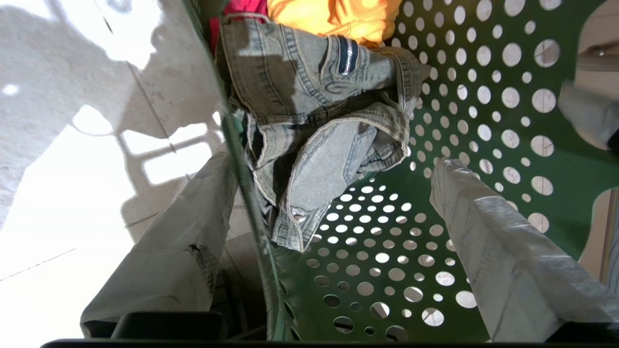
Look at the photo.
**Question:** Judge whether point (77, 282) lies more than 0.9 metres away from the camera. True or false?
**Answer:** False.

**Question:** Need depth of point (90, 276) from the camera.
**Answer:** 482 millimetres.

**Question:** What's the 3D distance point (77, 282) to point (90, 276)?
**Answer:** 18 millimetres.

